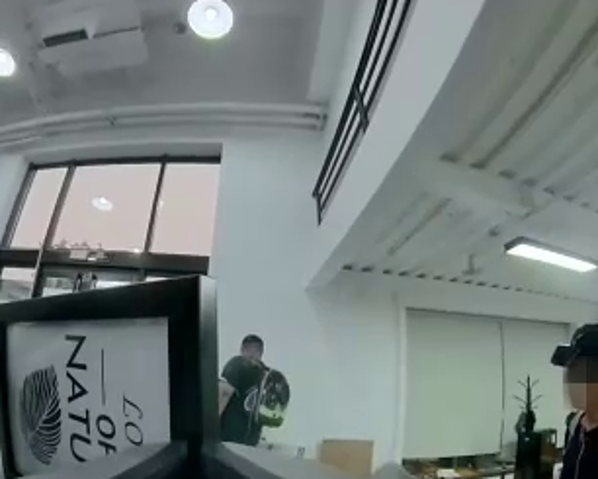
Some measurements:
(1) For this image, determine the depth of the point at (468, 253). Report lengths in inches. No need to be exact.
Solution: 124 inches
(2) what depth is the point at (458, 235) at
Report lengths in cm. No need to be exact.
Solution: 282 centimeters
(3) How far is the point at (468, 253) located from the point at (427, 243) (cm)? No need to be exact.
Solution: 57 centimeters
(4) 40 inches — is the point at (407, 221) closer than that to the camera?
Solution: no
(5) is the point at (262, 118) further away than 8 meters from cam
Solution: no
